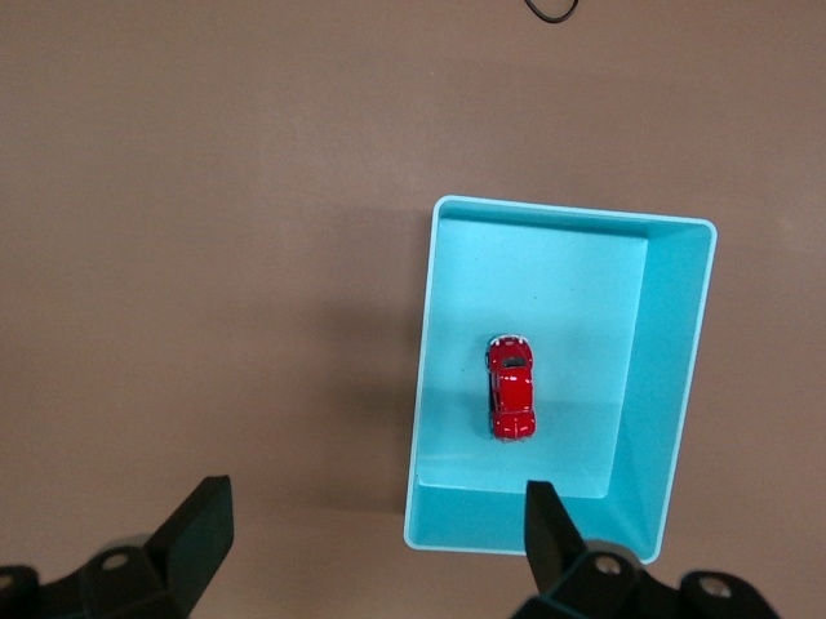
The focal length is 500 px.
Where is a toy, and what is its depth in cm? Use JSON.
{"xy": [509, 357], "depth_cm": 50.0}
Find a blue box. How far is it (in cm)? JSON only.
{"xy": [603, 289], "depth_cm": 52.7}
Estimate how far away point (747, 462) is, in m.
0.553
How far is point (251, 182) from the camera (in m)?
0.505
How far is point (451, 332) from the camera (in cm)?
53.0
